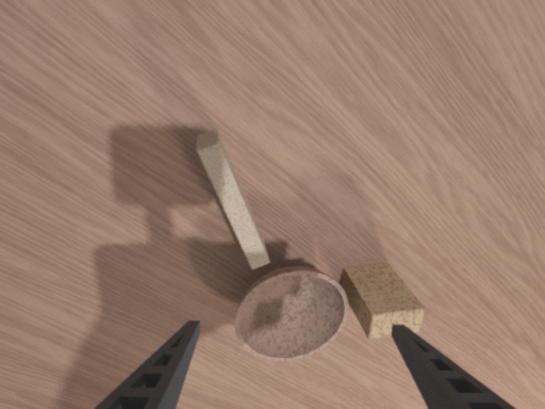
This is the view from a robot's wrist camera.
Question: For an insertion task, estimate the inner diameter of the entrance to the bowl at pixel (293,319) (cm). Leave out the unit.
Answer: 7.4

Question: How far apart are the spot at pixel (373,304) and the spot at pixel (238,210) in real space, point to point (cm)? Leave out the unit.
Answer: 11.0

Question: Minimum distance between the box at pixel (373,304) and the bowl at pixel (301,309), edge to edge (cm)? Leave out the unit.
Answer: 0.5

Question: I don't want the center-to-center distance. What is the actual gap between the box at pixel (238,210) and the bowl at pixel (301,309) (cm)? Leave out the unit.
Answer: 1.3

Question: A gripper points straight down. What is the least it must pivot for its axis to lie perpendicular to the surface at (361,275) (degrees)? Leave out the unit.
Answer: 90

